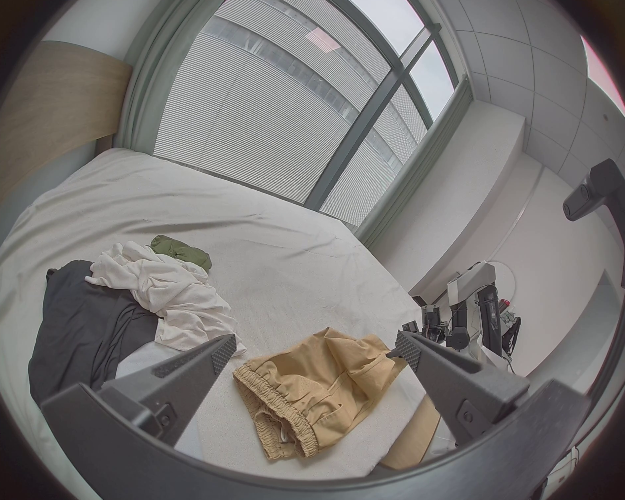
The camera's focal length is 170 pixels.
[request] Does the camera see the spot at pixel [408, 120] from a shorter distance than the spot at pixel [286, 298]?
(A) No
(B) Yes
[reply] A
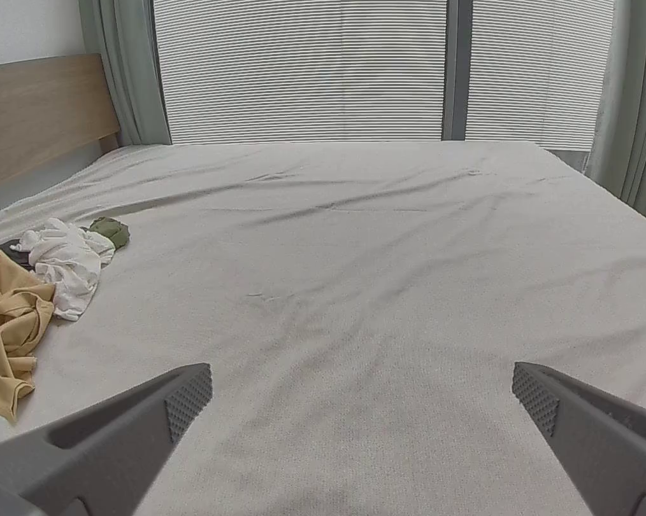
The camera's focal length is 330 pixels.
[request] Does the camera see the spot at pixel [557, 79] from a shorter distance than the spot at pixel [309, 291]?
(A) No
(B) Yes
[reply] A
